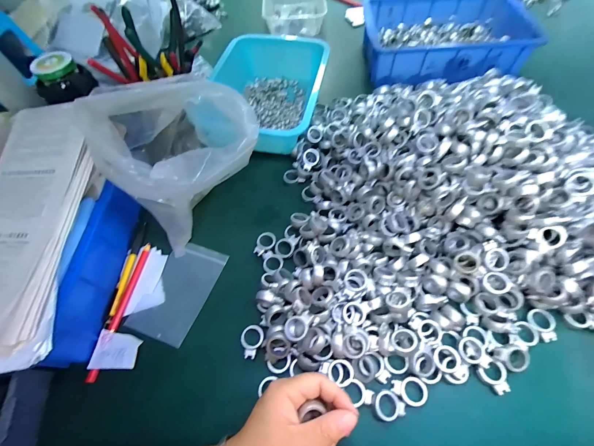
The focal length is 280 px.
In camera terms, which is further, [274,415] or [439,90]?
[439,90]

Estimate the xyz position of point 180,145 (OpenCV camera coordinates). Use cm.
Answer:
(-18.2, -12.1, 44.2)

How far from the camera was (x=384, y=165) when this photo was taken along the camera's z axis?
383 millimetres

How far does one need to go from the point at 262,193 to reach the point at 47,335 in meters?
0.303

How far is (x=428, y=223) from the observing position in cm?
37.5

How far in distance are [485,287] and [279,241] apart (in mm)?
251

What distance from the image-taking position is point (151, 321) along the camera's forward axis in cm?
35.3

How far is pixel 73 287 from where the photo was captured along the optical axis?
313 millimetres

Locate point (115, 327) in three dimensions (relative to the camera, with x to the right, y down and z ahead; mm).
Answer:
(-224, 128, 350)

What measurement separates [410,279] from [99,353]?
0.373 metres

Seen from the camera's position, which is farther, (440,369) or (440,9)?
(440,9)

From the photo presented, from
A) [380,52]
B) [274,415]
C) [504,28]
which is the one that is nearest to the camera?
[274,415]

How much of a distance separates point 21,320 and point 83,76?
295 millimetres

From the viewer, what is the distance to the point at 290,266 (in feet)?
1.226

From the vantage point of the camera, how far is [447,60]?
51.0 cm

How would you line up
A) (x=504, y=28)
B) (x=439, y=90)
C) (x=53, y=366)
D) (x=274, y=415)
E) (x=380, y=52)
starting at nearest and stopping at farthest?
(x=274, y=415) → (x=53, y=366) → (x=439, y=90) → (x=380, y=52) → (x=504, y=28)

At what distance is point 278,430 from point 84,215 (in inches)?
12.04

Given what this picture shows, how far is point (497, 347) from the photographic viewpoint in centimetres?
30.3

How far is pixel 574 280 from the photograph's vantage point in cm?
31.3

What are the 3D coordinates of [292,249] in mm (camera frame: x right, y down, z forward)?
(-6, 35, 379)

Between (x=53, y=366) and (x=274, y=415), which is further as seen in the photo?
(x=53, y=366)

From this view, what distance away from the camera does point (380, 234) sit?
372mm

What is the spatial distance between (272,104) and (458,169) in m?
0.343
